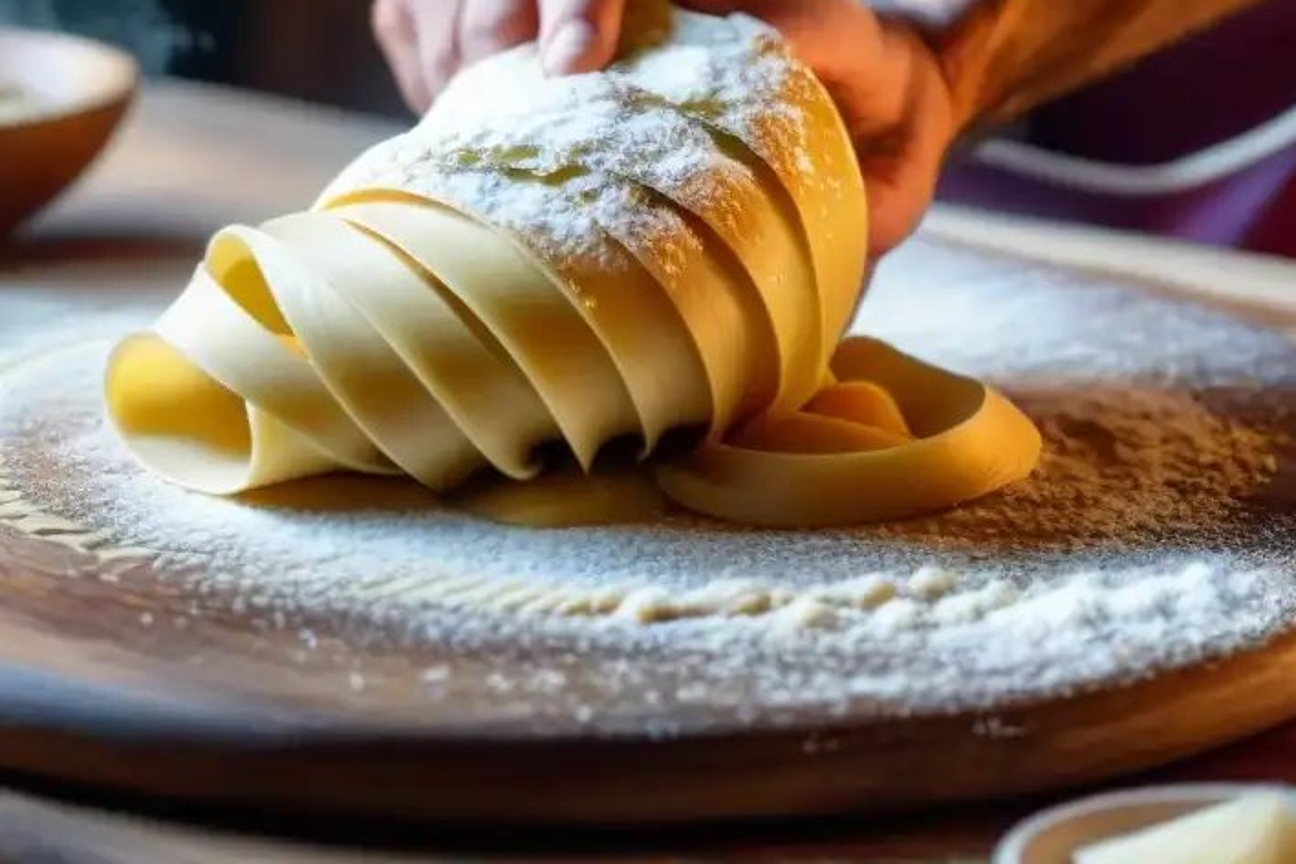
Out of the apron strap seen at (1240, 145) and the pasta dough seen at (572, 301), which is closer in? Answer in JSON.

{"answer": "pasta dough"}

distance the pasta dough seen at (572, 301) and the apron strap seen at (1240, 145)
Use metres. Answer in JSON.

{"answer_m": 0.458}

